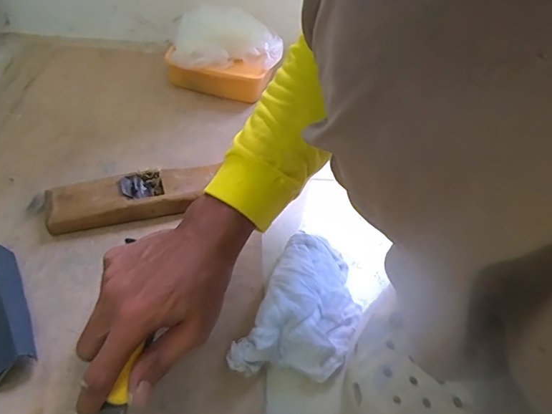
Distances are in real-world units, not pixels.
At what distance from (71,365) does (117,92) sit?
1.356ft

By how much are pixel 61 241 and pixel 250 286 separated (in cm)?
21.0

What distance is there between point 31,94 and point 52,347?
0.393 meters

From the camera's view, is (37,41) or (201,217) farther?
(37,41)

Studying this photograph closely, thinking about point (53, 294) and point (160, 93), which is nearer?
point (53, 294)

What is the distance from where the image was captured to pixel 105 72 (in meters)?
0.681

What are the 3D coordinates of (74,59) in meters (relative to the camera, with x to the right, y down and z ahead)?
(-0.322, -0.234, 0.693)

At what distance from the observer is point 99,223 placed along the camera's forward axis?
1.567 feet

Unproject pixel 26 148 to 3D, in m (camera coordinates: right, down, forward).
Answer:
(-0.318, -0.074, 0.550)

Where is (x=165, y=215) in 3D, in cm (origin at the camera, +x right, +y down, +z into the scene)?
(-12.7, 0.9, 50.6)

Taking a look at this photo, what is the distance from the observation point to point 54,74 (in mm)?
660

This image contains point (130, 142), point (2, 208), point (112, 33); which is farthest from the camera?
point (112, 33)

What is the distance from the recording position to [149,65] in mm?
706

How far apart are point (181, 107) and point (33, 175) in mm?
226

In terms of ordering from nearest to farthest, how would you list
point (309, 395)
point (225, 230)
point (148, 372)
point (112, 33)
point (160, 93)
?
point (148, 372), point (225, 230), point (309, 395), point (160, 93), point (112, 33)

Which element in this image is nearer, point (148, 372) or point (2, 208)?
point (148, 372)

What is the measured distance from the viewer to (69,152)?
0.563 m

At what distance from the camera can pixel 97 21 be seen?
0.724m

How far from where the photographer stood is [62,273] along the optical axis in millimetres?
442

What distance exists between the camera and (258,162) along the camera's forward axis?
37.5cm

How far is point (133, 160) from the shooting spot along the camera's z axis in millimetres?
564

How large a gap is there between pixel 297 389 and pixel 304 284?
9.6cm

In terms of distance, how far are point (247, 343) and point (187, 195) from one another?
0.189m
